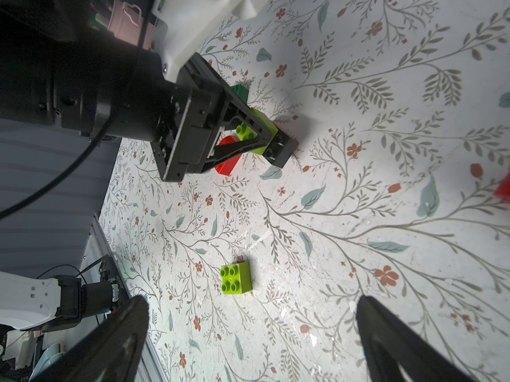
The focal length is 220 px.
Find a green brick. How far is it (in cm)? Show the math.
Location: (235, 273)
Opposite edges: (221, 280), (250, 277)
Apparent size = sqrt((250 - 221)^2 + (280 - 277)^2) = 29 px
Physical size ≈ 3.7 cm
Depth = focal length * physical size / apparent size = 220 * 3.7 / 29 = 28.1 cm
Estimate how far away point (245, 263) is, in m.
0.267
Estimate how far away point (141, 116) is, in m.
0.146
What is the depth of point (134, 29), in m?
0.460
